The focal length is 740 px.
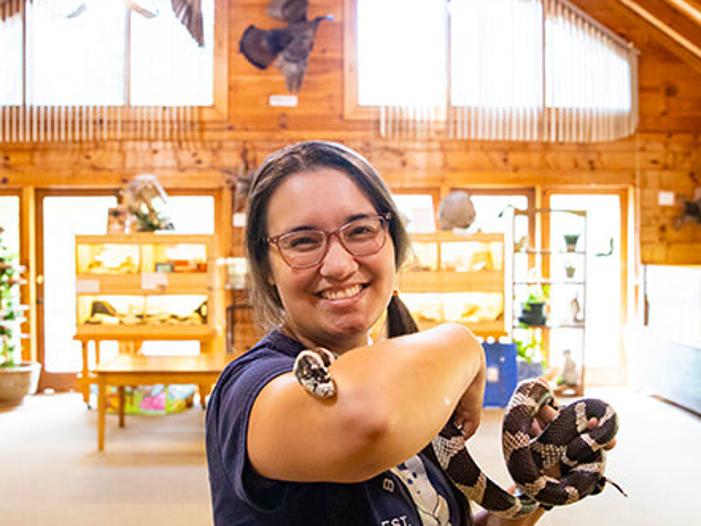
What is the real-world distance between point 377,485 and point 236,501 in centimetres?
18

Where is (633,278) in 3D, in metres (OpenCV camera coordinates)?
(3.35, 0.19, 8.88)

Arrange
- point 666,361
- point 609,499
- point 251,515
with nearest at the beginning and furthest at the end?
point 251,515 → point 609,499 → point 666,361

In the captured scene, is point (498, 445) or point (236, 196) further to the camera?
point (236, 196)

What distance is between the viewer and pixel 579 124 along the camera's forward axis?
8.72 metres

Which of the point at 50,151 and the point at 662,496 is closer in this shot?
the point at 662,496

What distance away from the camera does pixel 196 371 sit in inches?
231

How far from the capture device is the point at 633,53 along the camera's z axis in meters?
8.73

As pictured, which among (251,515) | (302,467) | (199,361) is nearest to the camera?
(302,467)

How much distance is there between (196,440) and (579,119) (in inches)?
222

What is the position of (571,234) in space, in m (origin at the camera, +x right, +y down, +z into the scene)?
(2.36, -0.31, 7.98)

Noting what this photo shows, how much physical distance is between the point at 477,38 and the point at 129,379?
552cm

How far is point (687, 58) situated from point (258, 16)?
16.4 feet

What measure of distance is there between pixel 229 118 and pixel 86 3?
3032mm

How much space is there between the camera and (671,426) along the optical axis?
23.3 ft

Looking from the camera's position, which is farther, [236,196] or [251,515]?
[236,196]

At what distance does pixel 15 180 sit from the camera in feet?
27.6

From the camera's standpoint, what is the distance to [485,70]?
28.4ft

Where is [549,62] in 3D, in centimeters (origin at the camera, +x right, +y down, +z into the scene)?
(231, -233, 869)

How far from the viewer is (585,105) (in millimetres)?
8714

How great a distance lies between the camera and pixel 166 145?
8.50 metres

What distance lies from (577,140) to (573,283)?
180cm

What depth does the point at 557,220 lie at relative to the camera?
897 cm
